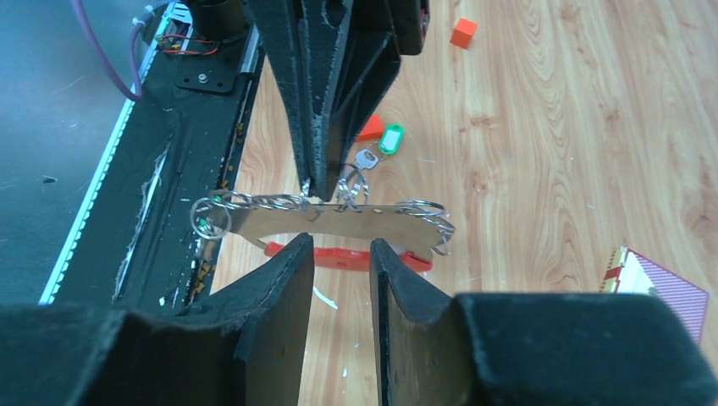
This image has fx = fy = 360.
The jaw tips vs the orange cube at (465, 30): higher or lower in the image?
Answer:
Lower.
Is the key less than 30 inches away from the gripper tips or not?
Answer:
Yes.
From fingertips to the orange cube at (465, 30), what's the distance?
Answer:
17.5 inches.
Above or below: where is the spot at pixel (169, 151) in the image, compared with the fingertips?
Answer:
Above.
